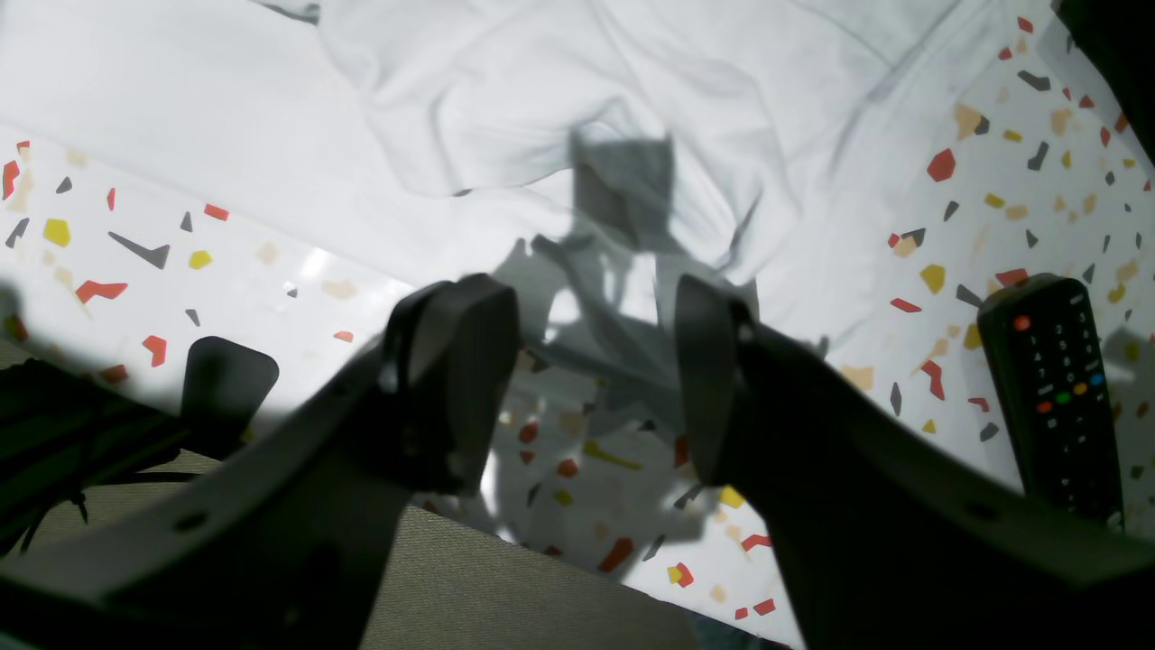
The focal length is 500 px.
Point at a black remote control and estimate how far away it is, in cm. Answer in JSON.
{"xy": [1036, 323], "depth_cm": 22.6}
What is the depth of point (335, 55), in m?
0.206
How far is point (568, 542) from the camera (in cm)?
24.7
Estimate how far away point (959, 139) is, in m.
0.236
